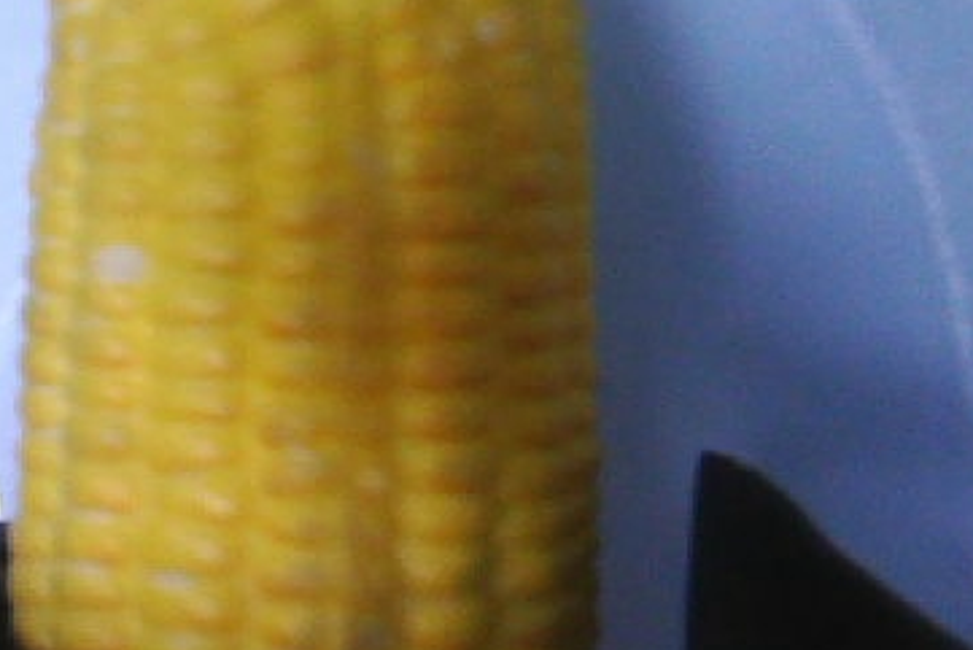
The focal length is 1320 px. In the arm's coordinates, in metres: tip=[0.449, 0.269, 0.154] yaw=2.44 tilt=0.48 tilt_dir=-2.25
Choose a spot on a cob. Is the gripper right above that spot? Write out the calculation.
Cob: at (305, 303)
Spot straight below the gripper: (384, 611)
Offset right in the picture ≈ -0.005 m
Offset up in the picture ≈ 0.025 m
Picture right, in the arm's axes = (cos(yaw), sin(yaw)) = (cos(2.44), sin(2.44)) = (-0.764, 0.645)
Picture up, in the arm's axes = (-sin(yaw), cos(yaw)) = (-0.645, -0.764)
Move = offset right * picture right + offset up * picture up = -0.005 * (-0.764, 0.645) + 0.025 * (-0.645, -0.764) = (-0.012, -0.022) m
New position = tip + move = (0.449, 0.269) + (-0.012, -0.022) = (0.437, 0.247) m
Distance to move = sqrt((-0.012)^2 + (-0.022)^2) = 0.025 m
Lined up (within 0.02 m)? 0.025 >= 0.02, so no
